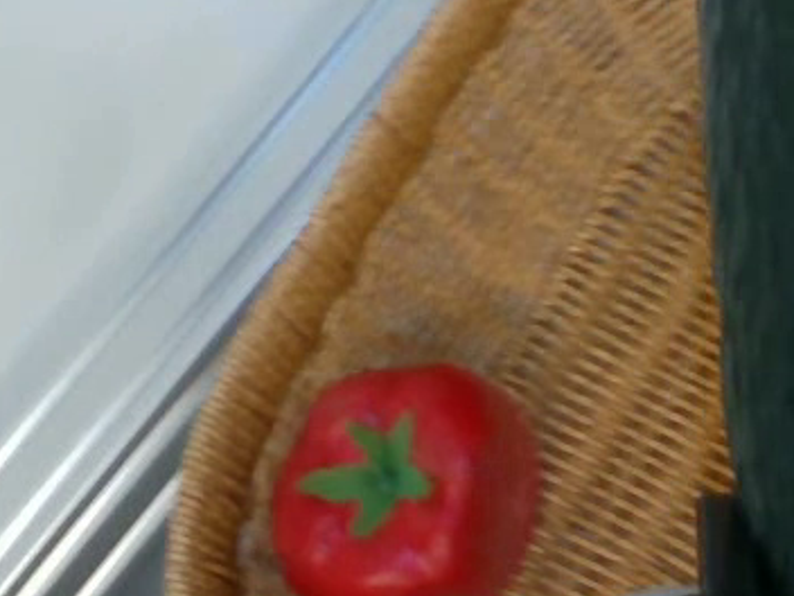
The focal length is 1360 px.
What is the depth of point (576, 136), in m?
0.45
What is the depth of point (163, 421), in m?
0.54
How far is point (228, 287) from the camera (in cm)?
53.9
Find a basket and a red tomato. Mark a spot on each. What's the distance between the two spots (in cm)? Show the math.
Basket: pixel (510, 224), depth ~ 44.9 cm
Red tomato: pixel (404, 500), depth ~ 37.3 cm
Gap across the image ~ 8.5 cm
Depth gap = 44.9 - 37.3 = 7.6 cm
Distance = sqrt(gap across the image**2 + depth gap**2) = sqrt(8.5**2 + 7.6**2) = 11.4 cm
